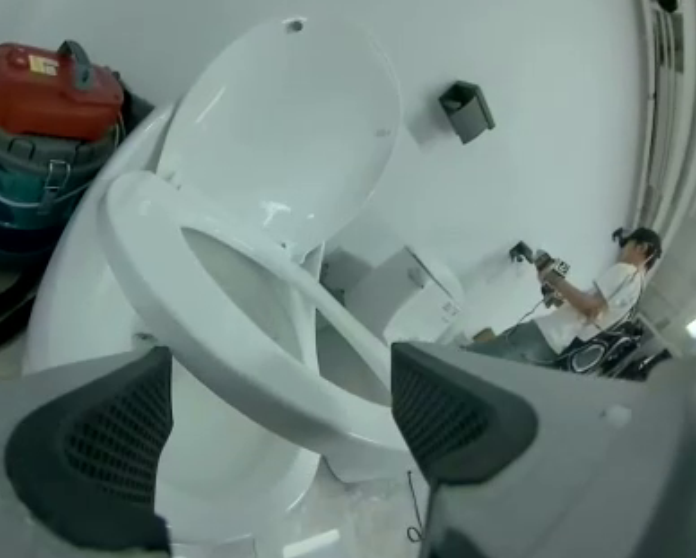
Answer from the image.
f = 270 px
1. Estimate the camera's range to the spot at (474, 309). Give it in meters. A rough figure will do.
2.01
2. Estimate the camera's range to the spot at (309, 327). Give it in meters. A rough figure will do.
0.46
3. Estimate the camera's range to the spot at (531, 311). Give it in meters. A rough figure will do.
2.65
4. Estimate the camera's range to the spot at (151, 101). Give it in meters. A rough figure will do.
0.49
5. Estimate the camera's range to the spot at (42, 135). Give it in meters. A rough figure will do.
0.21
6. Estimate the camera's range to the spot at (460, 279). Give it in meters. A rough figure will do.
1.62
